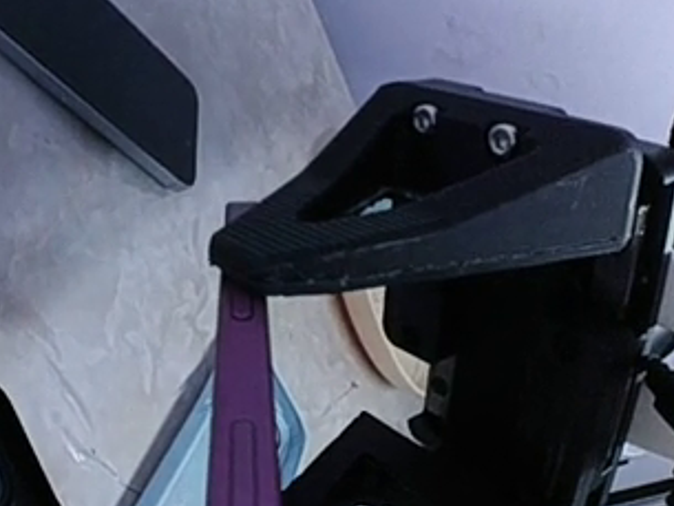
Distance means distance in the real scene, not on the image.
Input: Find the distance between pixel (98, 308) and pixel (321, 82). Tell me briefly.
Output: ~0.386 metres
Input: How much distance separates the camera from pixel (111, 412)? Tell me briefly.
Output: Close to 0.287 metres.
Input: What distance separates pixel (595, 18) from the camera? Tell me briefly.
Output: It's about 0.692 metres away.
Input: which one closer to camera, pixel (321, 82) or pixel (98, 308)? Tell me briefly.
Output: It looks like pixel (98, 308) is nearer.
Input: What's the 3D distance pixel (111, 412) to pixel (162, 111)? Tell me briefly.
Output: roughly 0.151 metres
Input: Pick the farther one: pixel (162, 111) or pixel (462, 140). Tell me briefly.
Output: Pixel (162, 111).
